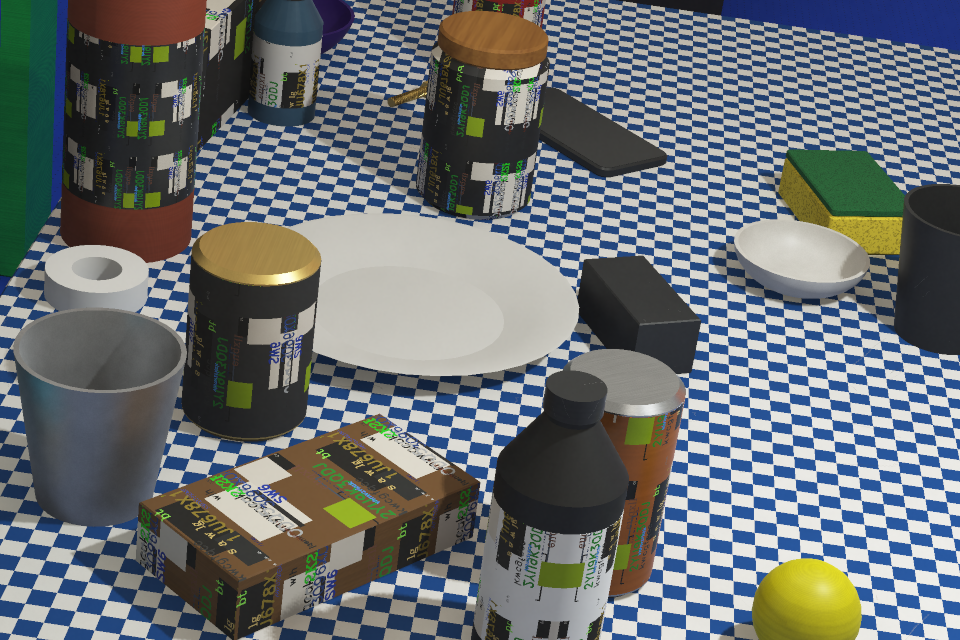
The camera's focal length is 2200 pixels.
(1) Wider than 0.5 feet? I mean the can seen at 250,330. Reply YES or NO.
Solution: NO
(2) What is the real-world size of the can seen at 250,330 at its longest?
Solution: Maybe 0.4 feet.
(3) I want to know how far the can seen at 250,330 is from the roll of tape seen at 96,279.
Solution: 0.7 feet
(4) What's the length of the vector from the sponge seen at 845,196 to the box seen at 305,524?
Solution: It's about 2.0 feet.
